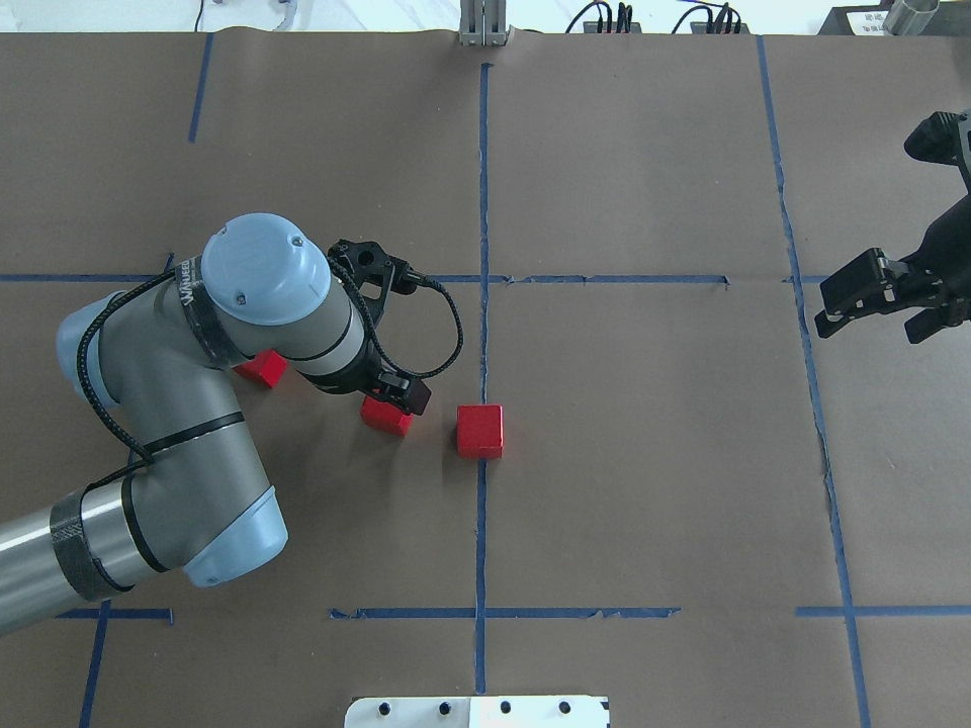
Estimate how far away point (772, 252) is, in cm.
91.3
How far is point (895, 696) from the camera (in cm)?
73.3
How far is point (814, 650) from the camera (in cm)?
74.6
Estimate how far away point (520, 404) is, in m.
0.840
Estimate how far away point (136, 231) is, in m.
0.921
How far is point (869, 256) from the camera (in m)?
0.530
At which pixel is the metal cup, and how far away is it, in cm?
(904, 17), 107.8 cm
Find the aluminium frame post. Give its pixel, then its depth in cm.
(481, 22), 99.0 cm
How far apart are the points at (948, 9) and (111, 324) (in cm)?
125.7
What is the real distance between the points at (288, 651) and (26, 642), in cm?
27.3
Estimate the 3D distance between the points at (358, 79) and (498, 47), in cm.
20.7
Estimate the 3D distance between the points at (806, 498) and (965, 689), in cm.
24.0
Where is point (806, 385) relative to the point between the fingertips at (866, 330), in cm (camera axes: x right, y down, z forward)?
4.5, 5.6, 22.5
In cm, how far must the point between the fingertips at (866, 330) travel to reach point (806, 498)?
25.3
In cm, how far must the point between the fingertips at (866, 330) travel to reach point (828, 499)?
25.6
